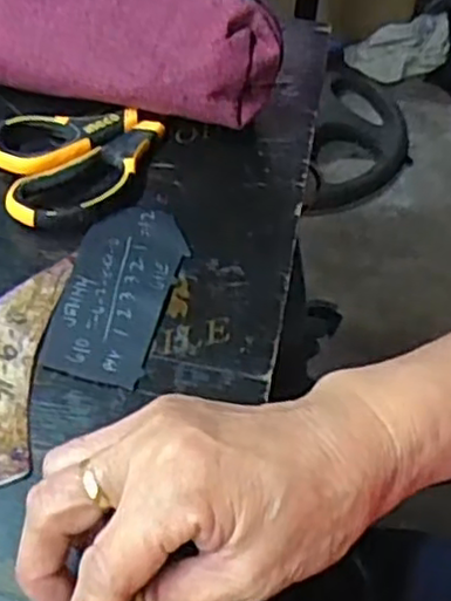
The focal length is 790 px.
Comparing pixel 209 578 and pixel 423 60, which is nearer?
pixel 209 578

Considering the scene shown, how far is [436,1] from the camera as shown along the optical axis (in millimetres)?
1686

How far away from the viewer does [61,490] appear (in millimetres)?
270

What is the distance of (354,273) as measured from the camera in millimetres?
1371

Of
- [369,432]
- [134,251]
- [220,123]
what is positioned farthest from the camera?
[220,123]

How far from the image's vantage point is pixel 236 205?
17.17 inches

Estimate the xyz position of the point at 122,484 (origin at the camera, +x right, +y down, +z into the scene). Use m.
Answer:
(-0.035, 0.063, 0.272)

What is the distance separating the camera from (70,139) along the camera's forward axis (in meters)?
0.450

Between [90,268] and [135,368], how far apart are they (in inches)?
2.55

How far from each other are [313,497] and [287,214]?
20.3 centimetres

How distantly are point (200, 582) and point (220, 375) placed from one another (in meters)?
0.112

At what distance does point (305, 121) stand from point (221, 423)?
264 millimetres

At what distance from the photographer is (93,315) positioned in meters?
0.378

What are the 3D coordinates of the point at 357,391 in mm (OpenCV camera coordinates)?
(50, 35, 308)

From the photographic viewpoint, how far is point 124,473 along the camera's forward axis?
273 mm

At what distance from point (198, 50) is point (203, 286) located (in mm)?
144

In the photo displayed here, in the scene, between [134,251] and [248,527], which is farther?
[134,251]

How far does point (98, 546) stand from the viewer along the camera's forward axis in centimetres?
26.5

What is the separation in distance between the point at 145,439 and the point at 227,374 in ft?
0.320

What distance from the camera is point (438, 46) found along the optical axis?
1.679 m

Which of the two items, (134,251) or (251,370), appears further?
(134,251)

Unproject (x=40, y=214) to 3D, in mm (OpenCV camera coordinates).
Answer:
(-96, -45, 404)

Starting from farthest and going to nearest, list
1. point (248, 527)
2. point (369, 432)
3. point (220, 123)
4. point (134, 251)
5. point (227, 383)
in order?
point (220, 123), point (134, 251), point (227, 383), point (369, 432), point (248, 527)
